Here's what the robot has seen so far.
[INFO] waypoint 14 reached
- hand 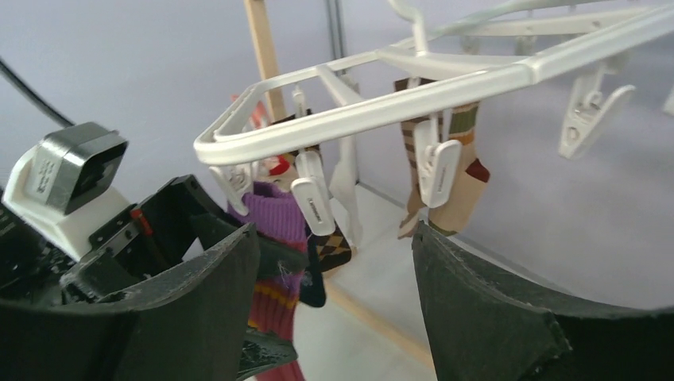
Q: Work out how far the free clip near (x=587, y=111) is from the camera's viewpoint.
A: Around 0.218 m.
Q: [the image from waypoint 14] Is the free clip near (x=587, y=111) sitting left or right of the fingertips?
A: Right.
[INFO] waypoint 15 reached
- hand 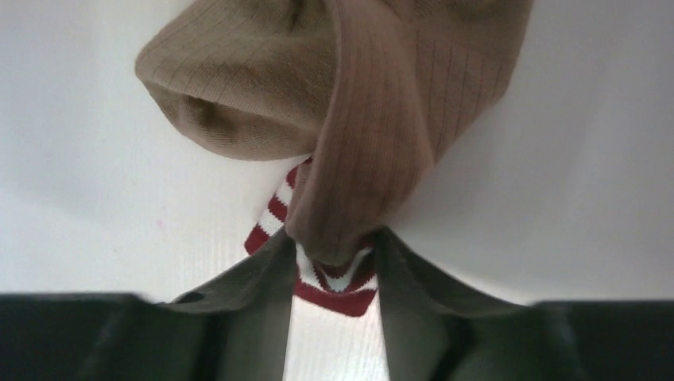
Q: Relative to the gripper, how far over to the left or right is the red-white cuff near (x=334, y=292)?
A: Left: 0.001 m.
